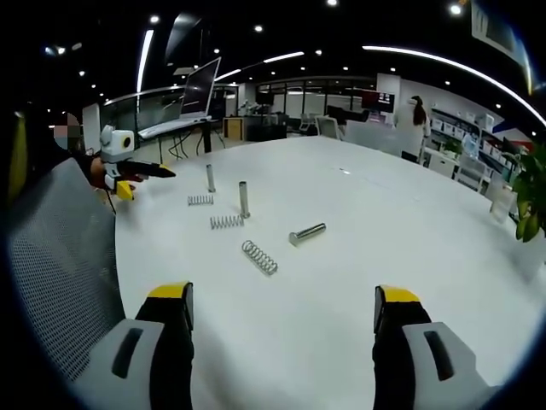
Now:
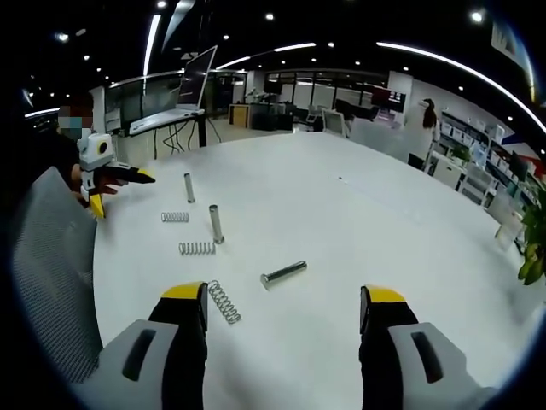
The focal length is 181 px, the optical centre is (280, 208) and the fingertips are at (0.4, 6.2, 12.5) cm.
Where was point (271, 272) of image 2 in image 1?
[299, 231]
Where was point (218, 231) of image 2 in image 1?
[245, 205]
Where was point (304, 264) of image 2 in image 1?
[323, 226]
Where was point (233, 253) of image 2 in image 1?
[260, 222]
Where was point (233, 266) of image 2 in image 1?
[262, 231]
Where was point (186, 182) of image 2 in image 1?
[208, 172]
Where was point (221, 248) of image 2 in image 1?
[248, 221]
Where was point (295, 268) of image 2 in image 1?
[317, 229]
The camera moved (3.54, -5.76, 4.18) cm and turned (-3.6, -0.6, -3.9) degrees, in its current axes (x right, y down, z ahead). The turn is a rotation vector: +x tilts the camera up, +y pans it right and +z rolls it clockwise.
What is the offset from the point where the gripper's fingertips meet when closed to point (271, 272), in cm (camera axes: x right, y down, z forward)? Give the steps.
In image 1: (299, 231)
Lens distortion: too large to triangulate
Estimated depth ≈ 21.3 cm
Right of the camera ≈ -1.0 cm
Down from the camera ≈ 8.0 cm
From the fingertips = (right, down, depth) − fingertips = (-1.0, 8.0, 21.3) − (0.4, 6.2, 12.5) = (-1.4, 1.8, 8.8) cm
Is that point where the fingertips would close? no
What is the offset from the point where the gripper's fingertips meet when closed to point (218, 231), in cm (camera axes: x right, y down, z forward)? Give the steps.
In image 1: (245, 205)
Lens distortion: small
With the camera's turn undone = (245, 205) rotated by (3.6, 0.6, 3.9) degrees = (248, 191)
Disparity in y = 191 − 231 = -40 px
Pixels from centre = 191 − 208 = -17 px
Depth = (focal length × move down − pixels from centre × move ahead) / disparity = (181 × (-5.76) − (-17) × 4.18) / (-40) = (-1042.56 − (-71.06)) / (-40) = -971.5 / (-40) = 24.3 cm
Right of the camera ≈ -8.6 cm
Down from the camera ≈ 3.2 cm
From the fingertips = (right, down, depth) − fingertips = (-8.6, 3.2, 24.3) − (0.4, 6.2, 12.5) = (-9.0, -3.0, 11.8) cm
Is that point where the fingertips would close? no
